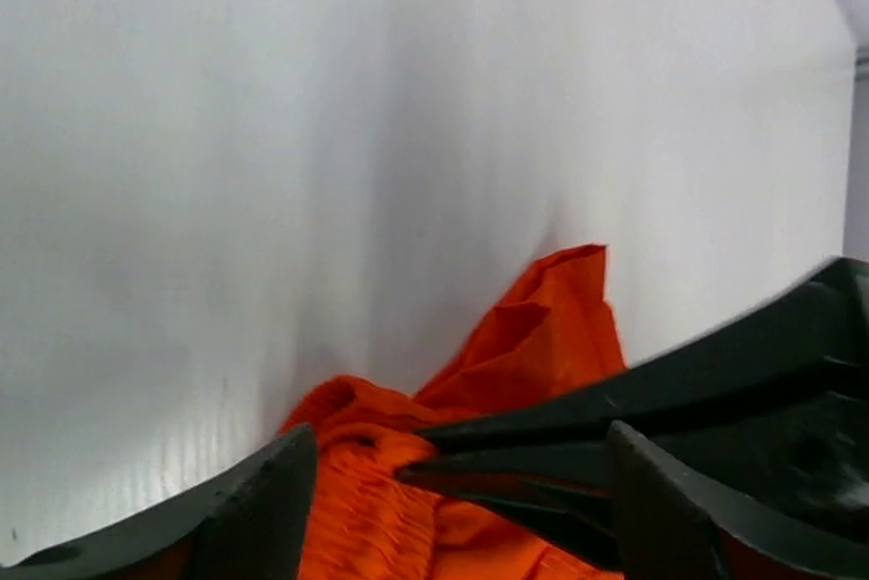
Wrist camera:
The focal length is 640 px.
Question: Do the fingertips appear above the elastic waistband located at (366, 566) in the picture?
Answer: yes

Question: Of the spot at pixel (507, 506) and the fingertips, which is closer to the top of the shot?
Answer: the fingertips

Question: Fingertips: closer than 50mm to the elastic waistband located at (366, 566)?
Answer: no

